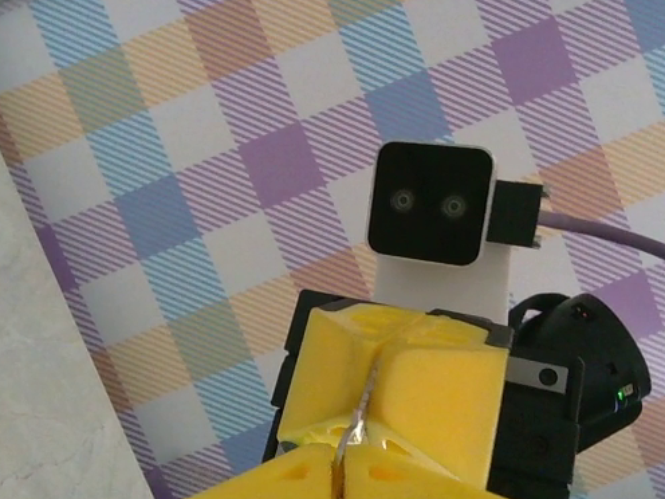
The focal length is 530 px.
Report the point-to-point distance between pixel (177, 126) and pixel (248, 52). Measure in centimeters. Leave out the unit.
Answer:
13.2
How far does pixel (215, 454) lie from the point of view of this shot, in centimeters? Leave out the unit.
Answer:
70.1
i need the depth for pixel (267, 294)
Measure in centimeters. Leave out the unit.
Answer:
69.7
Less than 100 centimeters from the camera: is that where pixel (585, 287) is?
Answer:
Yes
Estimate, in the real 3D scene, the distance from pixel (585, 287) to pixel (522, 120). Measure in centimeters. Leave out the unit.
Answer:
23.4
